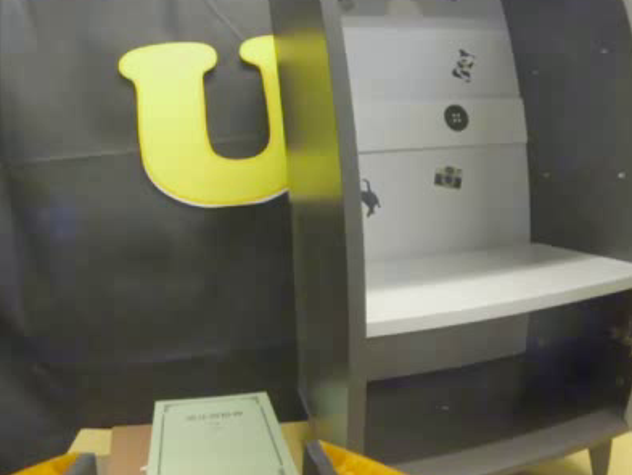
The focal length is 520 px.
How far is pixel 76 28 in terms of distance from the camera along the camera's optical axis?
2.582 feet

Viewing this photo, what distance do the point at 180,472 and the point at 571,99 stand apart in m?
0.77

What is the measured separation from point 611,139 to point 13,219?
94.4 centimetres

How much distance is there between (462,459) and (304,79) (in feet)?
1.73

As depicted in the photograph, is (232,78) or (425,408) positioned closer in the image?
(425,408)

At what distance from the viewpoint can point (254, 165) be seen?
851mm

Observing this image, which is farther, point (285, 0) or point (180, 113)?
point (180, 113)

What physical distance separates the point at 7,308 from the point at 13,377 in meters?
0.16

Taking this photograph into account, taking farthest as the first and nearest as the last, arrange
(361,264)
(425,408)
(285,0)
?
1. (425,408)
2. (285,0)
3. (361,264)

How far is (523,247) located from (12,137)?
34.78 inches

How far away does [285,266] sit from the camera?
0.88 m

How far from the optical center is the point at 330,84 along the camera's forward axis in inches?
16.74

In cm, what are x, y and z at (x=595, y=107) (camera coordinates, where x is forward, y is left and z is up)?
(60.6, -39.1, 18.5)

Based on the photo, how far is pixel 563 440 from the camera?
1.802ft

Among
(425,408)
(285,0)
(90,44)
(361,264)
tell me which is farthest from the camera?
(90,44)

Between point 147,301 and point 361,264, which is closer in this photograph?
point 361,264

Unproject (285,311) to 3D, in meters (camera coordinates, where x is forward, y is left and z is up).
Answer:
(0.888, 0.050, -0.147)

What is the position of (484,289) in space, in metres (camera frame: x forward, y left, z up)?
(0.563, -0.194, -0.067)

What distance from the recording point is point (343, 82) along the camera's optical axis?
0.42 meters

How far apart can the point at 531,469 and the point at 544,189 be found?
49.4 centimetres

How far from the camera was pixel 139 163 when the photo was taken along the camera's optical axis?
821 mm

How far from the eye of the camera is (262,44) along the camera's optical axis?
859mm

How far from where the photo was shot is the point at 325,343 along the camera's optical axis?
569mm
